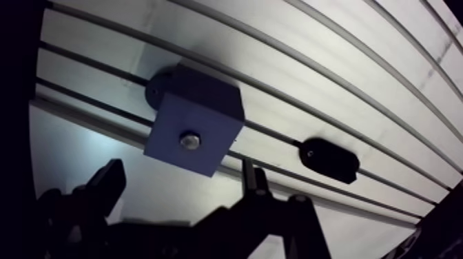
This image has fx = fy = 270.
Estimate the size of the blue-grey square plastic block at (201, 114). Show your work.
Real span: about 9.8 cm
Opposite edges: (183, 167), (214, 78)
Span in the image = sqrt((214 - 183)^2 + (167 - 78)^2) = 94 px
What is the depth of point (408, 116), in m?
0.315
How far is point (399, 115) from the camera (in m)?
0.314
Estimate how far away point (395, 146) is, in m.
0.348
